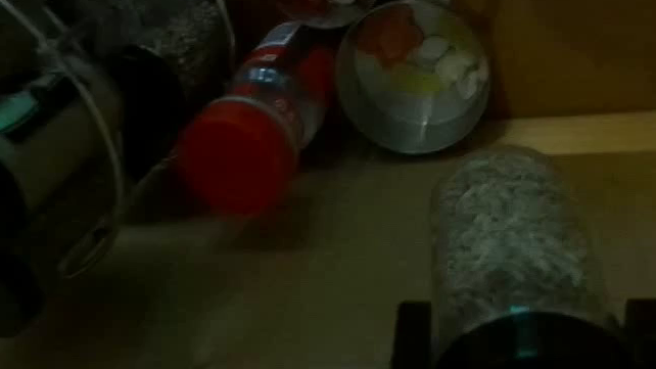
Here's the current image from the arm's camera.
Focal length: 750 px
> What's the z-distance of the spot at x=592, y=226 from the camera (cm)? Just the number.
35.9
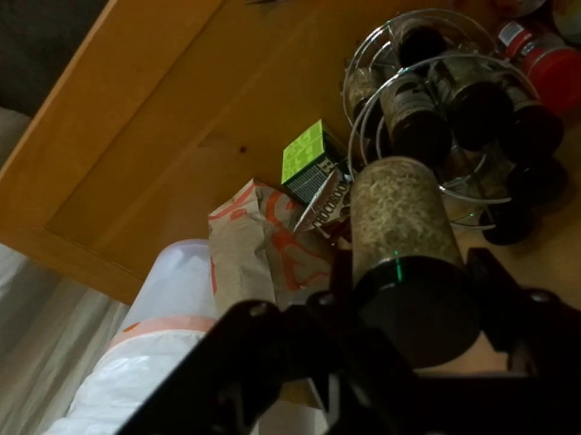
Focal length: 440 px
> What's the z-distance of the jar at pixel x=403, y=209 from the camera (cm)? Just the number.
17.7
